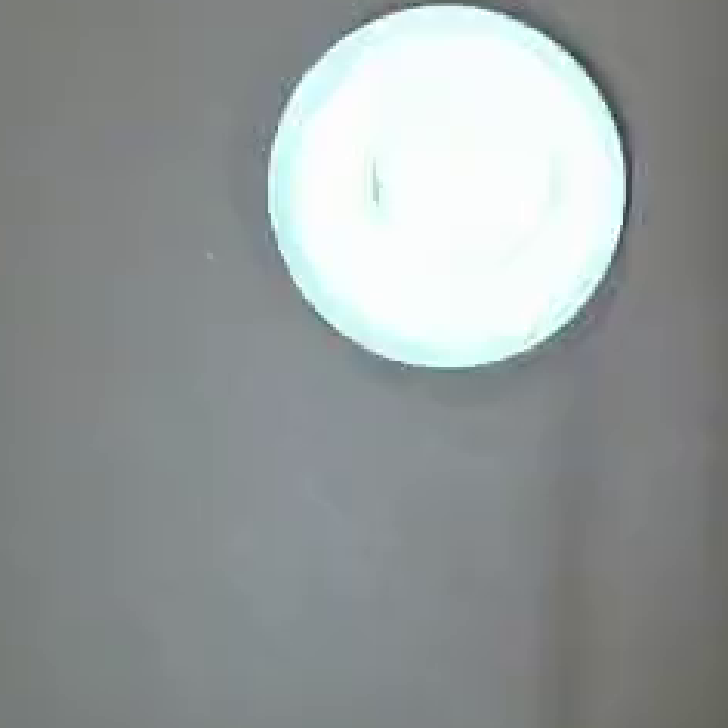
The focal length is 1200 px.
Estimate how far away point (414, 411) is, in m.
0.66
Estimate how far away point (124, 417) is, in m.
0.67
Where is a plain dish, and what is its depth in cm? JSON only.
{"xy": [448, 189], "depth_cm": 63.4}
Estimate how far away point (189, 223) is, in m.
0.65
